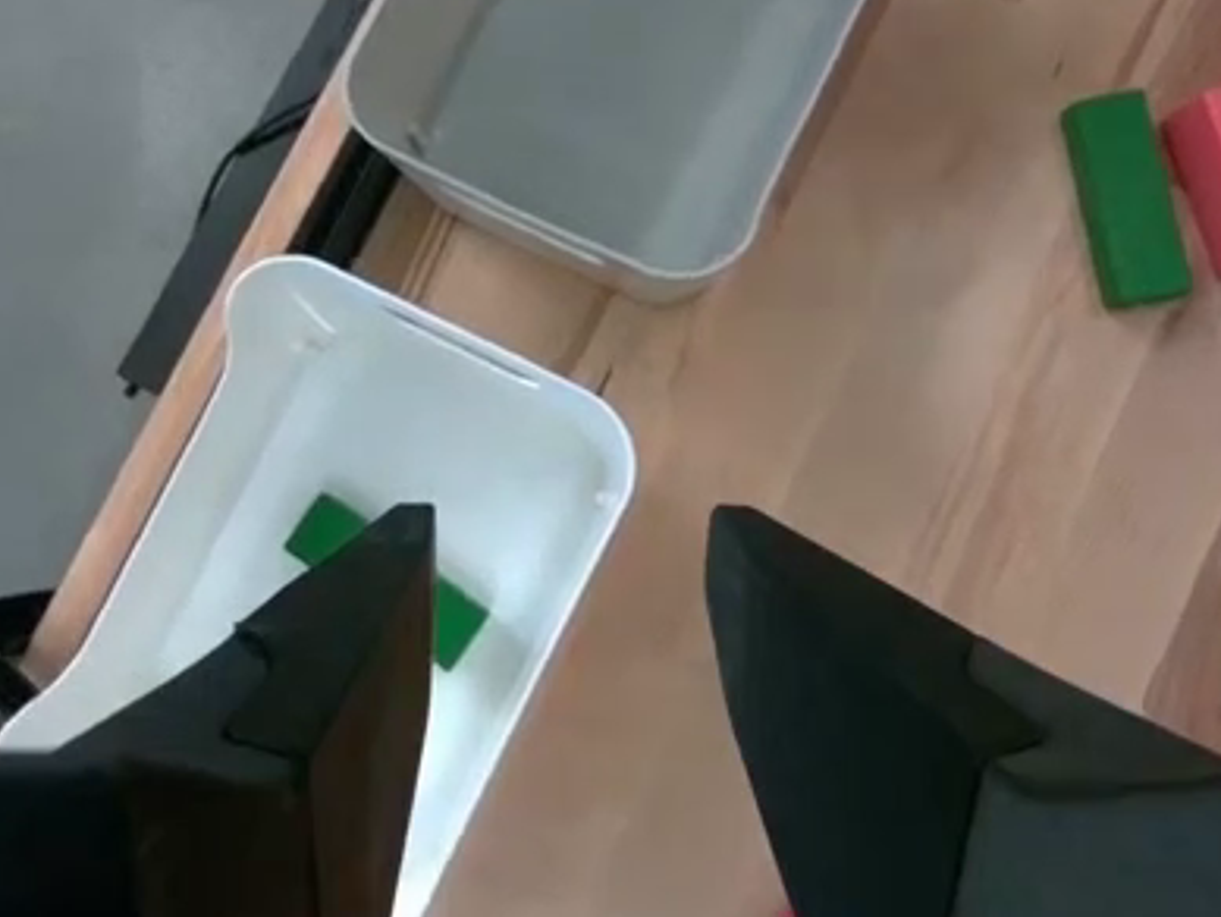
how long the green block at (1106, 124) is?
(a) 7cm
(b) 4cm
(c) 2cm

a

